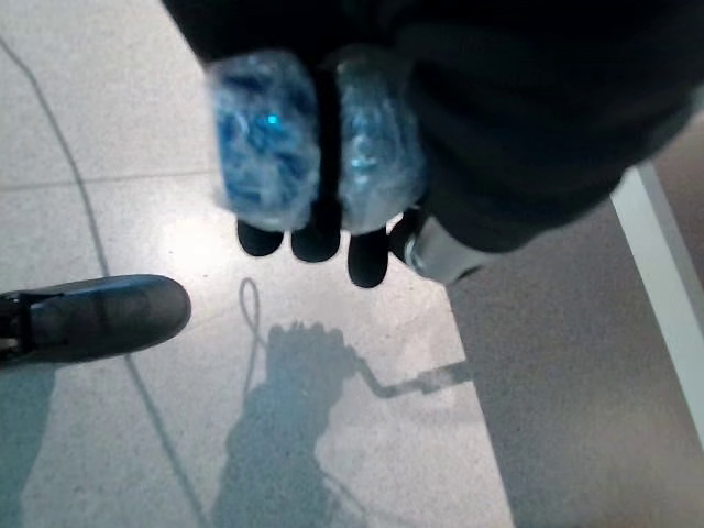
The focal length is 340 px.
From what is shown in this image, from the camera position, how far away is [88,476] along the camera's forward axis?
0.919 feet

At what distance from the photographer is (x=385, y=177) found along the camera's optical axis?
8.5 cm

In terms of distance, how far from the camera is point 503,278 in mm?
463

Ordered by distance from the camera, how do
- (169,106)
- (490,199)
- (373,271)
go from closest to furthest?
(490,199)
(373,271)
(169,106)

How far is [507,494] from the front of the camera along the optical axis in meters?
0.397

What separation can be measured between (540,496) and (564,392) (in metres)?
0.132

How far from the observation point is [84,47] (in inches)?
14.38

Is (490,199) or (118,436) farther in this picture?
(118,436)

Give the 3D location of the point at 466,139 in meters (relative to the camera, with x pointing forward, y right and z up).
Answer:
(0.064, 0.020, 0.027)

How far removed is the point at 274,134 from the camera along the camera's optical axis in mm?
75

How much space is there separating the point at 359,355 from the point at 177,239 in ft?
0.730

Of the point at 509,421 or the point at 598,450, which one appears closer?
the point at 509,421

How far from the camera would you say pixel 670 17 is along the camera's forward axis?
1.68 inches

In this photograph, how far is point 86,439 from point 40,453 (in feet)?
0.107

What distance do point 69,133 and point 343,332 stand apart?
0.339m

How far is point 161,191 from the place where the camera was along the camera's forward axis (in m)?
0.354

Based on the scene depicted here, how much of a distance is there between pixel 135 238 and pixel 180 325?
0.097m

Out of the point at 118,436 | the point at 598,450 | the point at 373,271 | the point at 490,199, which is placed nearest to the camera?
the point at 490,199

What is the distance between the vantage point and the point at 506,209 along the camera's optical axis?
0.074 m

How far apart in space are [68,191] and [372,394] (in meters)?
0.359

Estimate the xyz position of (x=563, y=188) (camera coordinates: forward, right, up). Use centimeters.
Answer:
(6.6, 4.0, 1.8)

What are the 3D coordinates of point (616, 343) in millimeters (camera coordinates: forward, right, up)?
(507, 382, -89)

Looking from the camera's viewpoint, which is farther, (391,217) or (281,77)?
(391,217)
